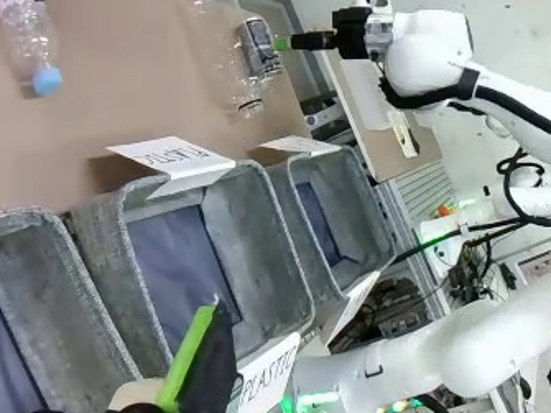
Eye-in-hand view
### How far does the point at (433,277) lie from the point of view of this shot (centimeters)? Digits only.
186.4

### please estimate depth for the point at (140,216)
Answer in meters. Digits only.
0.660

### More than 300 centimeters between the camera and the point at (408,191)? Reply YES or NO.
NO

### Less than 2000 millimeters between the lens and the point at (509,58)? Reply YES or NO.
NO

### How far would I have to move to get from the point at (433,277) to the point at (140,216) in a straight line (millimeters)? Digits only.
1389

